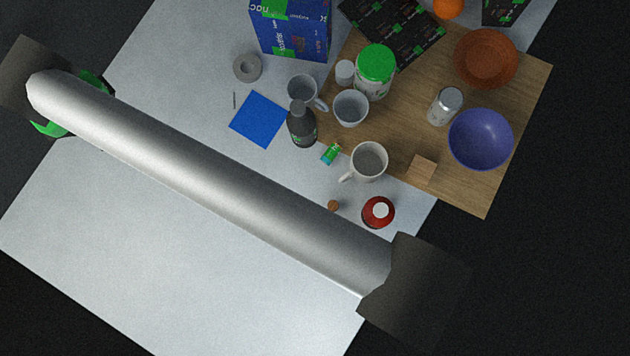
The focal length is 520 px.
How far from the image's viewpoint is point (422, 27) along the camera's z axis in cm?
119.8

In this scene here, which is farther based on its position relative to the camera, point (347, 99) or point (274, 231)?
point (347, 99)

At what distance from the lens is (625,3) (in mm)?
2118

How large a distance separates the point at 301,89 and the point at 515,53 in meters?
0.49

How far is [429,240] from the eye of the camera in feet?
6.58

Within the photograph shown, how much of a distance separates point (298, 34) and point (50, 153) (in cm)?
63.1

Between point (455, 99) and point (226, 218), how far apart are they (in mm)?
673

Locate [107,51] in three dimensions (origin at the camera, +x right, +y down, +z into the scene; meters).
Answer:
(-0.471, -0.287, 1.185)

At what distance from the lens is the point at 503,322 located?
1.95 m

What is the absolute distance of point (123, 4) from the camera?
1143 millimetres

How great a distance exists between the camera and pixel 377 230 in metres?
1.14

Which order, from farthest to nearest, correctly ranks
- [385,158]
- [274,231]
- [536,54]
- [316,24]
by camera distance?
[536,54] → [385,158] → [316,24] → [274,231]

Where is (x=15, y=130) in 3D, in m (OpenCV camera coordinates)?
(-0.606, -0.096, 1.058)

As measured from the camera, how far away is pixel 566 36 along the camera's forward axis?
2.11 metres

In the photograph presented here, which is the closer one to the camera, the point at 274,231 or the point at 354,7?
the point at 274,231

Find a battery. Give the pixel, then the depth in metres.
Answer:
(330, 153), 1.146 metres

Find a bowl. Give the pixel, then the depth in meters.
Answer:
[481, 139], 1.161 meters

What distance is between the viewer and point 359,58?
1.05 metres

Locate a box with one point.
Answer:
(293, 27)

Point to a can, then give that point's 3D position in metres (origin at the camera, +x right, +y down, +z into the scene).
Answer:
(445, 106), at (0.260, -0.143, 1.042)

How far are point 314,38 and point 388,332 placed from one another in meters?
0.77
